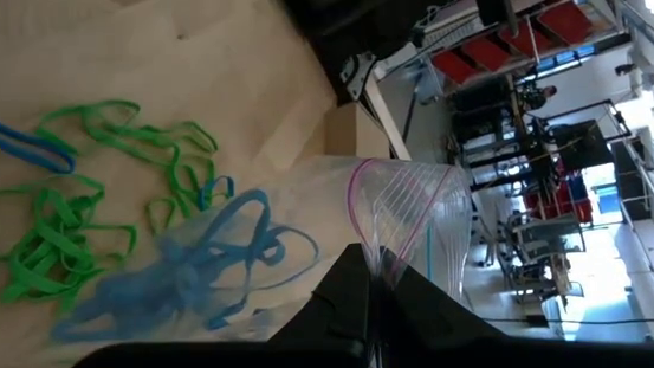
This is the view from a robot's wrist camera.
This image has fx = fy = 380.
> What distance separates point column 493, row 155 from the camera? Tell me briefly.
Point column 493, row 155 sits 423.9 cm from the camera.
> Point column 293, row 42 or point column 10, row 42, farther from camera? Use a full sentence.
Checking point column 293, row 42 against point column 10, row 42, the farther from the camera turns out to be point column 293, row 42.
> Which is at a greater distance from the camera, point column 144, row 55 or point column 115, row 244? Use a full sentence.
Comparing point column 144, row 55 with point column 115, row 244, the object at greater depth is point column 144, row 55.
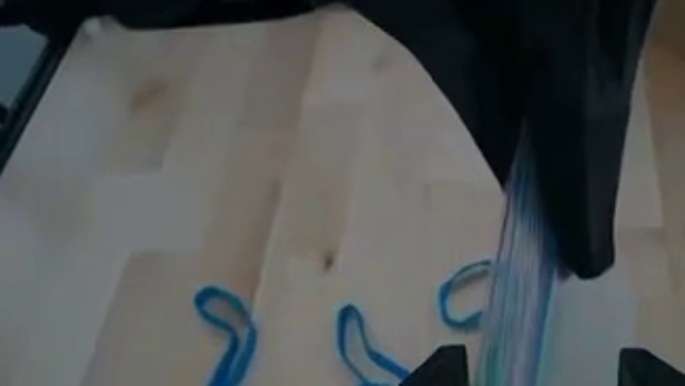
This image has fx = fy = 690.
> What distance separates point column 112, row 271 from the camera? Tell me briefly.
Point column 112, row 271 sits 42.0 cm from the camera.
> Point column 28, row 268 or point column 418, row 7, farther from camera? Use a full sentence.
Checking point column 28, row 268 against point column 418, row 7, the farther from the camera turns out to be point column 28, row 268.
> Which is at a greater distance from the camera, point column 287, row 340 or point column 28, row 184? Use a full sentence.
Comparing point column 287, row 340 with point column 28, row 184, the object at greater depth is point column 28, row 184.
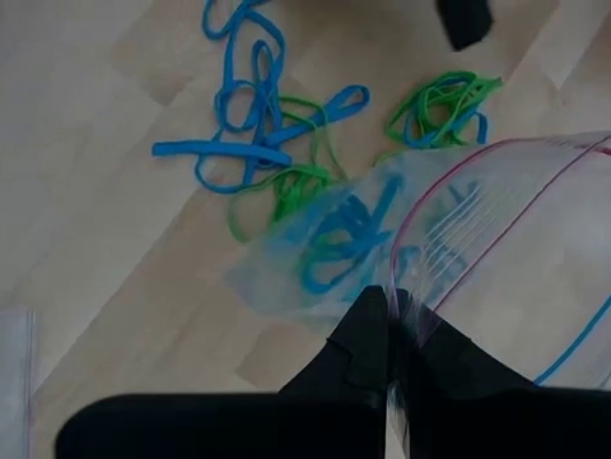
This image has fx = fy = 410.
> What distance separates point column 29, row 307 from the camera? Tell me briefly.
Point column 29, row 307 sits 23.9 cm from the camera.
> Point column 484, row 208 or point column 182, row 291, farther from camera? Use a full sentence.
Checking point column 484, row 208 against point column 182, row 291, the farther from the camera turns out to be point column 484, row 208.
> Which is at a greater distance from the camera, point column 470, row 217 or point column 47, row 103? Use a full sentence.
Comparing point column 470, row 217 with point column 47, row 103, the object at greater depth is point column 470, row 217.
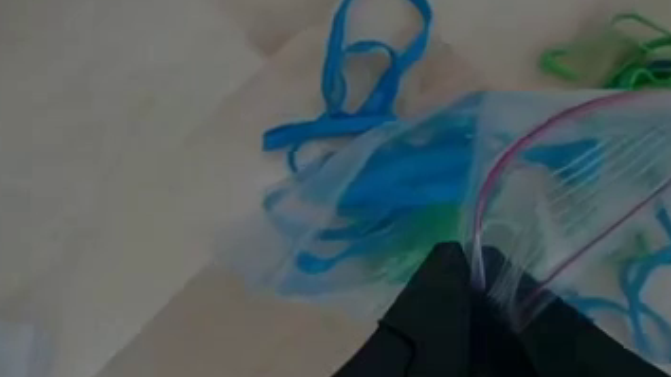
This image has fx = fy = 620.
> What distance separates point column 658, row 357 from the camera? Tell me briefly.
Point column 658, row 357 sits 28.3 cm from the camera.
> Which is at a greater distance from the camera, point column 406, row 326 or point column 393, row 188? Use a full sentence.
Comparing point column 406, row 326 with point column 393, row 188, the object at greater depth is point column 393, row 188.
